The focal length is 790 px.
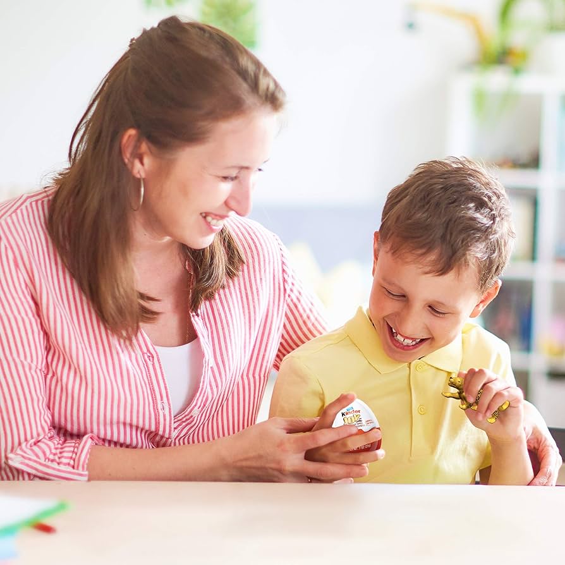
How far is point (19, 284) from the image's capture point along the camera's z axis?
1.20 metres

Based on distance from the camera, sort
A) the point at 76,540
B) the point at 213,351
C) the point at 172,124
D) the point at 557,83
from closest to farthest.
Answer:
1. the point at 76,540
2. the point at 172,124
3. the point at 213,351
4. the point at 557,83

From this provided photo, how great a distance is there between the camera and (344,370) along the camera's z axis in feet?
4.26

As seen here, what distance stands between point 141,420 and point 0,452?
0.22 metres

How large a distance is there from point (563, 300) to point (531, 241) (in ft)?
1.53

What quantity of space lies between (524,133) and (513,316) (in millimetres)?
970

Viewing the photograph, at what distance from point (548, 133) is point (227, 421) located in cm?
297

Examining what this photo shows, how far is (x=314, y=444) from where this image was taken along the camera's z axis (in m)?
1.12

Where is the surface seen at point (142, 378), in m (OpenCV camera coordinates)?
(-0.22, 0.15, 1.27)

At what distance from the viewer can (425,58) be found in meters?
4.19

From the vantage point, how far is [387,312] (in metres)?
1.23

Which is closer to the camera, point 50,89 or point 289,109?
point 289,109

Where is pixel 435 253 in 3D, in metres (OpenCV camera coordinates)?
(0.23, -0.04, 1.18)

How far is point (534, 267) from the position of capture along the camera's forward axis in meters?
3.91

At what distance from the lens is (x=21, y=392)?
1166mm

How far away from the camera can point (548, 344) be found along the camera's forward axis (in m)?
3.91

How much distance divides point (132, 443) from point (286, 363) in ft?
0.93

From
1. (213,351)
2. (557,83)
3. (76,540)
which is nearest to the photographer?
(76,540)

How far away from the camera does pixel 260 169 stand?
3.95 ft

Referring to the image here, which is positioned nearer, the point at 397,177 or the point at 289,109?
the point at 289,109

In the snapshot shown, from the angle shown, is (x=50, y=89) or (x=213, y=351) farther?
(x=50, y=89)

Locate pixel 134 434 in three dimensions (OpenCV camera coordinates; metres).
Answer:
(-0.24, 0.25, 1.29)

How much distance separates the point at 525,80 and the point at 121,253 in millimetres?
3154
